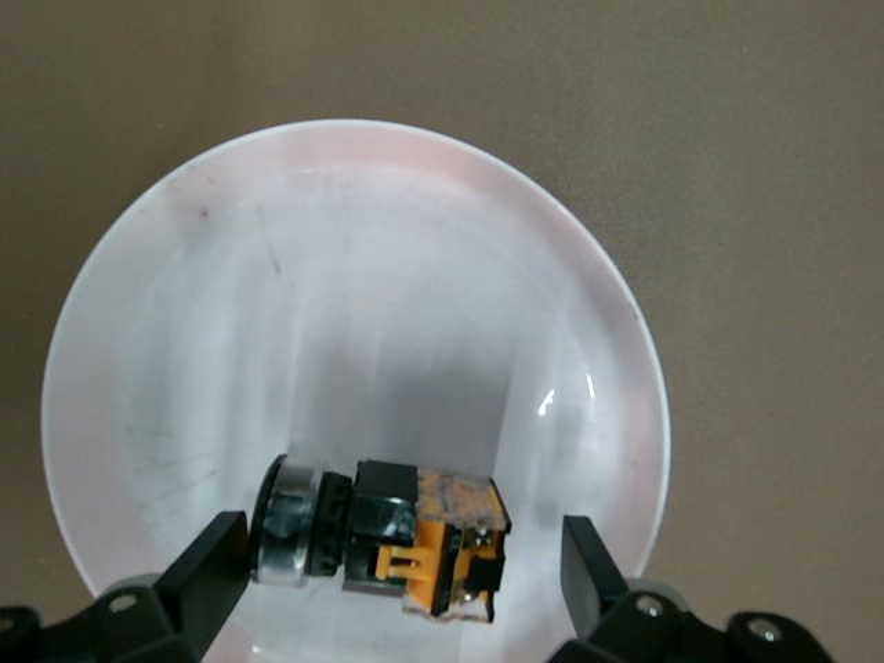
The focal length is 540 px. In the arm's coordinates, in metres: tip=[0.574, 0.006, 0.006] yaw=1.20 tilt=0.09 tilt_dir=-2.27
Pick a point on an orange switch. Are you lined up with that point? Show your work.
Orange switch: at (428, 546)
Where the gripper would land: (410, 528)
Offset right in the picture ≈ 0.008 m
Offset up in the picture ≈ 0.006 m (measured parallel to the ground, though from here the point appears below the landing spot)
Picture right, in the arm's axes = (cos(yaw), sin(yaw)) = (cos(1.20), sin(1.20)) = (0.362, 0.932)
Picture up, in the arm's axes = (-sin(yaw), cos(yaw)) = (-0.932, 0.362)
Move = offset right × picture right + offset up × picture up = 0.008 × (0.362, 0.932) + 0.006 × (-0.932, 0.362) = (-0.003, 0.010) m
New position = tip + move = (0.574, 0.006) + (-0.003, 0.010) = (0.571, 0.016) m
Distance to move = √((-0.003)² + 0.010²) = 0.010 m
Lined up (within 0.02 m)? 0.010 < 0.02, so yes
